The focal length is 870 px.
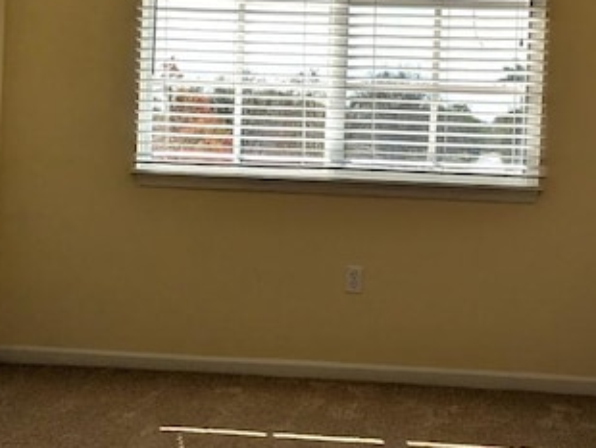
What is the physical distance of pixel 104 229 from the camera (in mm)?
4032

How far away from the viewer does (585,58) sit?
3560 mm

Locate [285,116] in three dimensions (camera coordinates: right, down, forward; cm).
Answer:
(-5, -47, 382)

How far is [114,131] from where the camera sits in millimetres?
3989

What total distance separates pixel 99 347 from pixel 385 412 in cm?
140

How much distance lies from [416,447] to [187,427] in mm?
826

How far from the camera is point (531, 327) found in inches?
146

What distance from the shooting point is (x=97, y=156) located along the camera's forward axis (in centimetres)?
401

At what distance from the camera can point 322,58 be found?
3763 mm

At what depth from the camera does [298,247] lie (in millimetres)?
3880

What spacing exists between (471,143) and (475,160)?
76 millimetres

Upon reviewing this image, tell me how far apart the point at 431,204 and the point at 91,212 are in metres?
1.52

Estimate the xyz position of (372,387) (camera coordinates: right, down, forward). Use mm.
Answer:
(319, 691, 3761)

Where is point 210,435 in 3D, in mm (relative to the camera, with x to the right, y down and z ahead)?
(-297, 735, 3179)

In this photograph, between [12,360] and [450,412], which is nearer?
[450,412]

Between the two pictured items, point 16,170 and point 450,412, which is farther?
point 16,170

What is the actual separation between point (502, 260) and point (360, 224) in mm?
635

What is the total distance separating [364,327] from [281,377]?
0.42m

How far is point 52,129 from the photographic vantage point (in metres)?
4.04

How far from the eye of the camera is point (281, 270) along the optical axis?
12.8 ft
